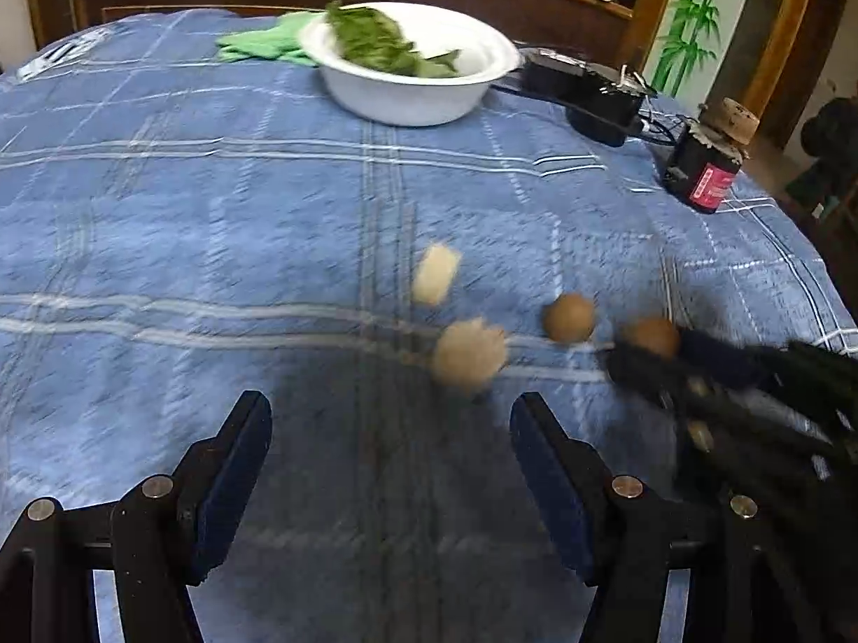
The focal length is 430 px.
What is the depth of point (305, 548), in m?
0.111
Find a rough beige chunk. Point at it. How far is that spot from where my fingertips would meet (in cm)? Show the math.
Where the fingertips would meet: at (381, 402), depth ≈ 13.1 cm
Rough beige chunk: at (437, 268), depth ≈ 16.4 cm
Ahead = object depth - fingertip depth = 16.4 - 13.1 = 3.3 cm
Right of the fingertips ≈ 2.1 cm
Down from the fingertips ≈ -4.3 cm
Distance = sqrt(ahead^2 + right^2 + down^2) = sqrt(3.3^2 + 2.1^2 + (-4.3)^2) = 5.8 cm
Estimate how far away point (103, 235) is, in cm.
18.0
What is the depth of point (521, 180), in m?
0.245
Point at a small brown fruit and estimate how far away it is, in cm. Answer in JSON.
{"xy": [569, 318], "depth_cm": 16.2}
